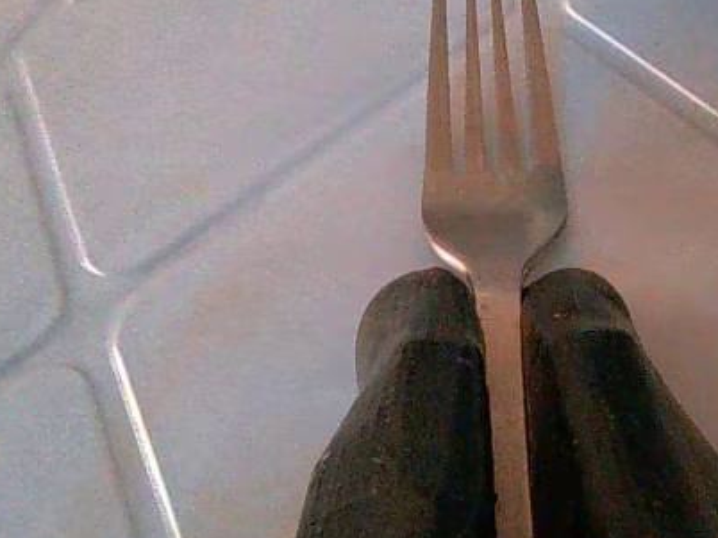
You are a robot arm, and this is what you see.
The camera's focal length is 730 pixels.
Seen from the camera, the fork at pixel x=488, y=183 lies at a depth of 0.121 m.
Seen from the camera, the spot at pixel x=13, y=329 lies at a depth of 0.137 m.
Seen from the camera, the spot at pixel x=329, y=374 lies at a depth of 0.108 m.
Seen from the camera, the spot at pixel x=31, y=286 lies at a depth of 0.142 m.
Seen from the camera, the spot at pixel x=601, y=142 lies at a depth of 0.120 m.
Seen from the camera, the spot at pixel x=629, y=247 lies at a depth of 0.107 m.
